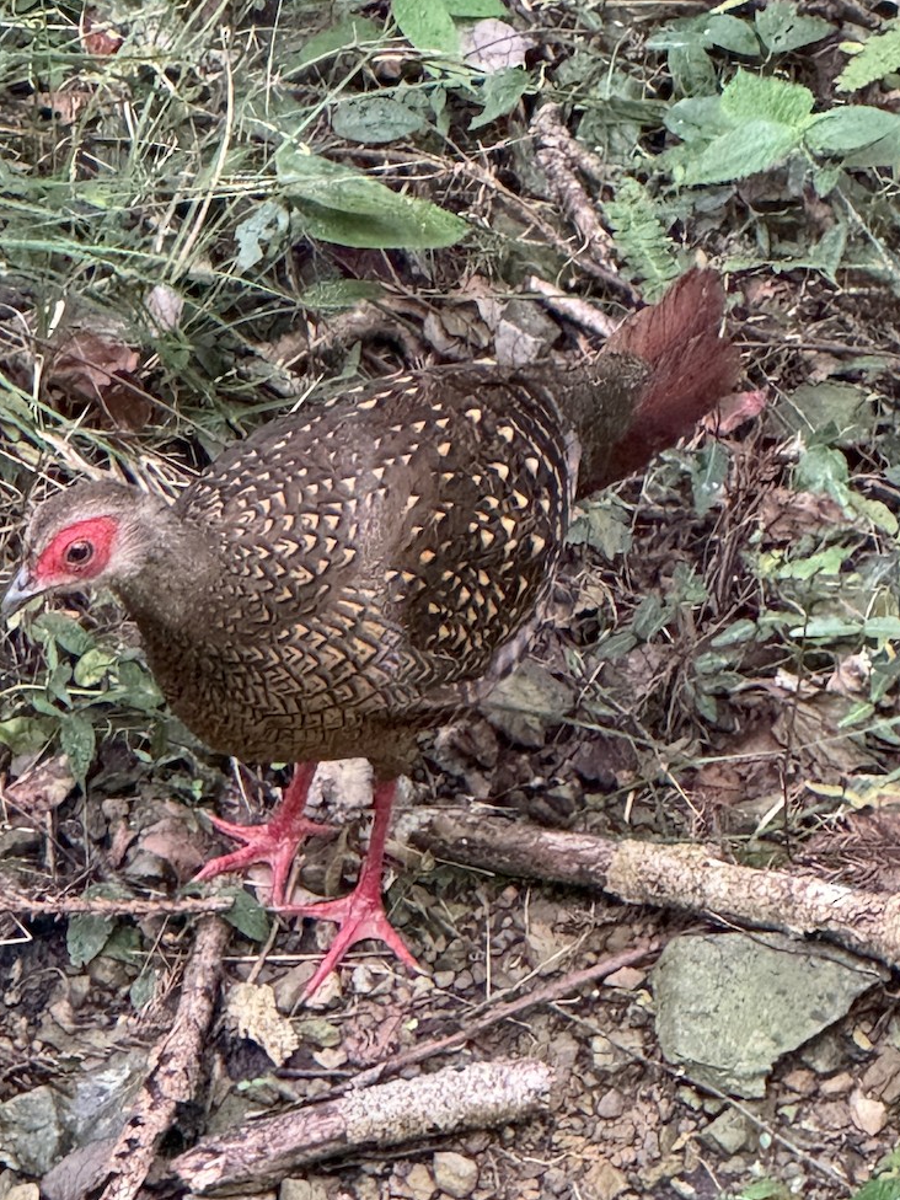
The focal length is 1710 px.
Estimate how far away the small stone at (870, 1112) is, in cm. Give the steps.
Endpoints: (848, 1099), (887, 1121)
Actual size ≈ 7.5 cm
Apparent size = √((887 - 848)² + (1121 - 1099)²) = 45 px
Distance = focal length × actual size / apparent size = 1710 × 7.5 / 45 = 285.0 cm
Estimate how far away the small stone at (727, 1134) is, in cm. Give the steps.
Endpoints: (712, 1150), (747, 1118)
Actual size ≈ 8.0 cm
Apparent size = √((747 - 712)² + (1150 - 1118)²) = 47 px
Distance = focal length × actual size / apparent size = 1710 × 8.0 / 47 = 291.1 cm
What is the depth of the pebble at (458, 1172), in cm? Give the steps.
Endpoints: (455, 1152), (455, 1198)
Actual size ≈ 7.8 cm
Apparent size = 1198 - 1152 = 46 px
Distance = focal length × actual size / apparent size = 1710 × 7.8 / 46 = 290.0 cm
